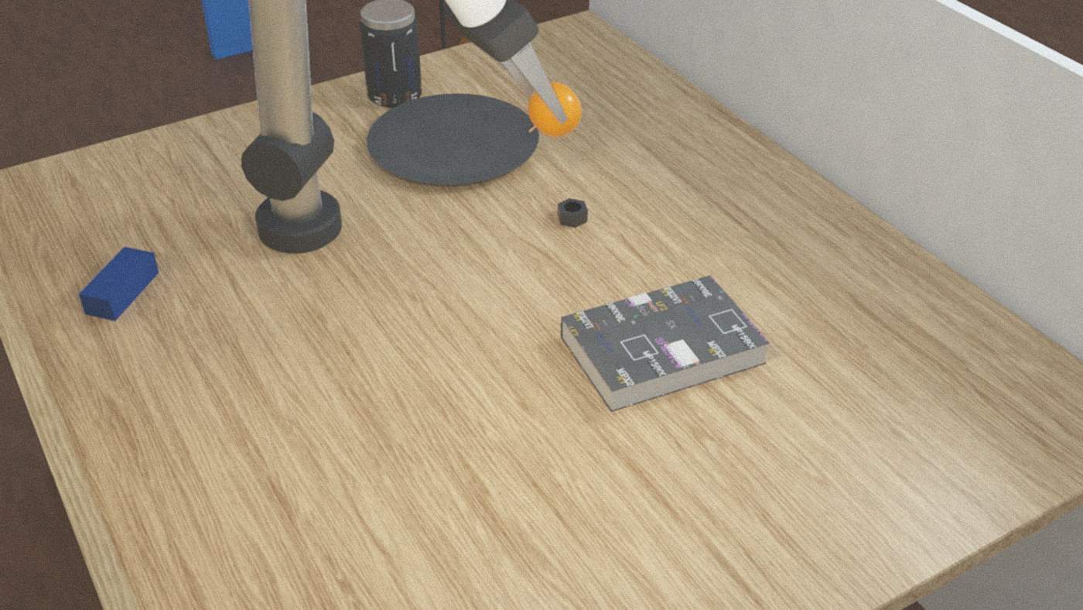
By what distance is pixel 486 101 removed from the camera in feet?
6.179

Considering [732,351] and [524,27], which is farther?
[732,351]

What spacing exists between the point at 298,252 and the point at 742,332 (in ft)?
1.962

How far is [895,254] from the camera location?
1.602m

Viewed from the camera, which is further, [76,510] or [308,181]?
[308,181]

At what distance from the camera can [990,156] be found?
1.464 meters

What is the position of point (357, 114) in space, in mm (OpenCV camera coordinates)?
(-291, -299, 1877)

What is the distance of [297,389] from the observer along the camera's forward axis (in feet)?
4.585

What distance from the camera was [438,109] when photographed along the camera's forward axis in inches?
73.67

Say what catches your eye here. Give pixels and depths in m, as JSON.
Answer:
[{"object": "plate", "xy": [452, 138], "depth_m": 1.816}, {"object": "block", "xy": [119, 283], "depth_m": 1.496}]

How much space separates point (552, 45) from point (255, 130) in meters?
0.540

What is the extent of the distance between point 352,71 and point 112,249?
171.2 centimetres

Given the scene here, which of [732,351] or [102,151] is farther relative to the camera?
[102,151]

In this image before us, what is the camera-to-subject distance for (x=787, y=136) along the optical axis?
1.796m

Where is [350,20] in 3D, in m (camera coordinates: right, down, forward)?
(-0.555, -0.825, 3.456)

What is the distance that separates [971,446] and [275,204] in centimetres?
91.9

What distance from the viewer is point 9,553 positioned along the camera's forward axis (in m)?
1.969

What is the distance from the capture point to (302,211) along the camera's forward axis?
5.198 feet
